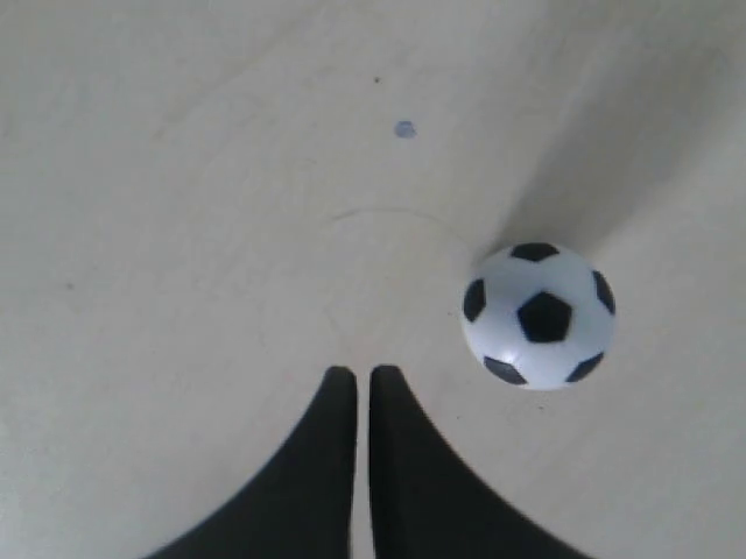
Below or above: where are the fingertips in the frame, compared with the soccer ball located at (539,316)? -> below
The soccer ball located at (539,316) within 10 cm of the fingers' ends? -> yes
